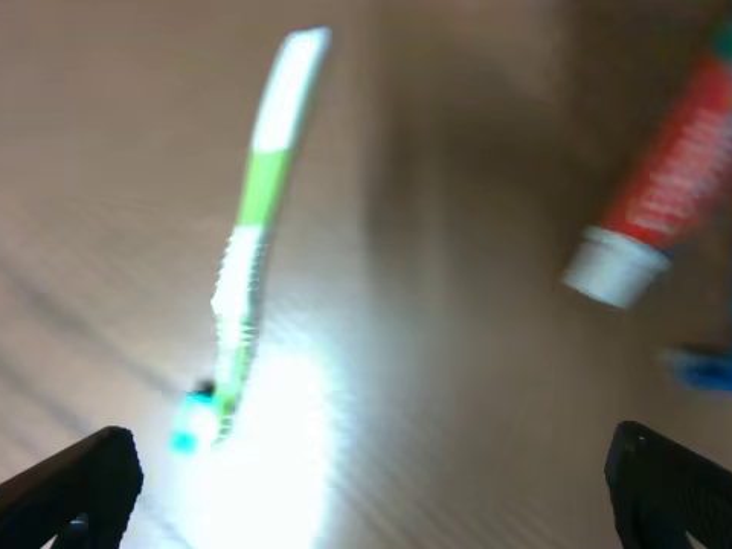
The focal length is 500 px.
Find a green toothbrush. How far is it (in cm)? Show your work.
Location: (209, 406)
Edges: (199, 446), (310, 29)
Apparent span = √((310 - 199)² + (446 - 29)²) = 432 px
Physical span ≈ 18.7 cm
Depth = focal length × physical span / apparent span = 500 × 18.7 / 432 = 21.6 cm
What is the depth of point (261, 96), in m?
0.20
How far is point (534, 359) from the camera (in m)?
0.20
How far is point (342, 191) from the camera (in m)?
0.21
